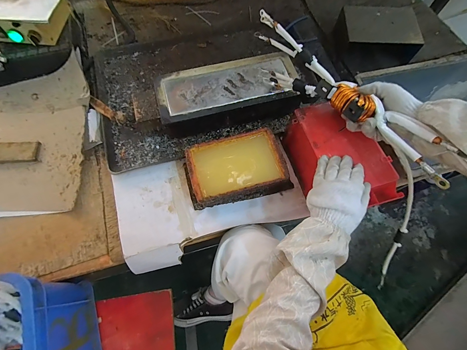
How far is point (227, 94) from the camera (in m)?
0.55
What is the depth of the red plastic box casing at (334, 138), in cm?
51.9
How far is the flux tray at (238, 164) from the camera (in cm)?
53.6
